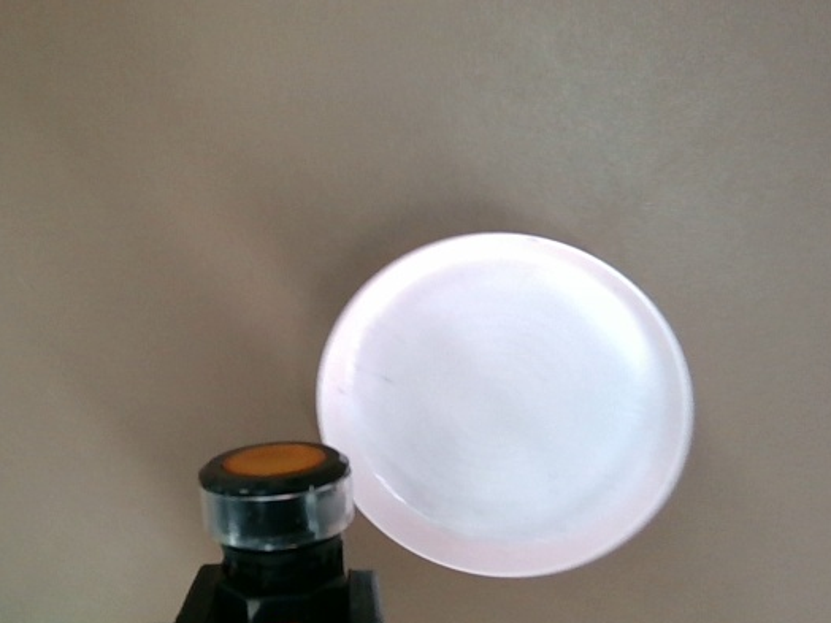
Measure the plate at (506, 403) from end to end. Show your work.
True size ≈ 18.8 cm
Opposite edges: (317, 405), (692, 405)
Apparent size = 692 − 317 = 375 px
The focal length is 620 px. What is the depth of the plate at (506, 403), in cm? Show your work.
Distance = focal length × true size / apparent size = 620 × 18.8 / 375 = 31.1 cm
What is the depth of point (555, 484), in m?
0.329
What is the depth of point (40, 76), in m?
0.363
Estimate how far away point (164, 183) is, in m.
0.356
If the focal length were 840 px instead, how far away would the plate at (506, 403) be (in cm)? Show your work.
Distance = focal length × true size / apparent size = 840 × 18.8 / 375 = 42.1 cm
